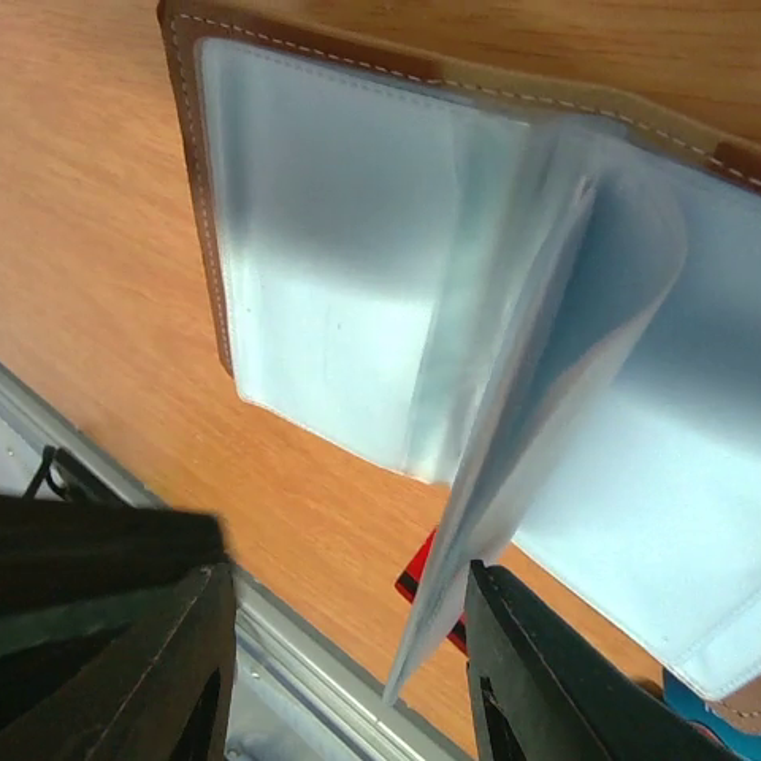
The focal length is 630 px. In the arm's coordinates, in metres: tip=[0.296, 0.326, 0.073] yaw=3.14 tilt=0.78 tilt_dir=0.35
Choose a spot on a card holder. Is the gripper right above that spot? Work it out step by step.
Card holder: pixel (552, 300)
Going straight down, the gripper lands at: (502, 447)
Gap right in the image ≈ 0.001 m
Gap up in the image ≈ 0.030 m
Image right, in the arm's axes = (cos(yaw), sin(yaw)) = (cos(3.14), sin(3.14)) = (-1.000, 0.002)
Image up, in the arm's axes = (-sin(yaw), cos(yaw)) = (-0.002, -1.000)
Move = gap right × image right + gap up × image up = 0.001 × (-1.000, 0.002) + 0.030 × (-0.002, -1.000) = (-0.001, -0.030) m
New position = tip + move = (0.296, 0.326) + (-0.001, -0.030) = (0.295, 0.296) m
Distance to move = √((-0.001)² + (-0.030)²) = 0.030 m
Lined up (within 0.02 m)? 0.030 ≥ 0.02, so no
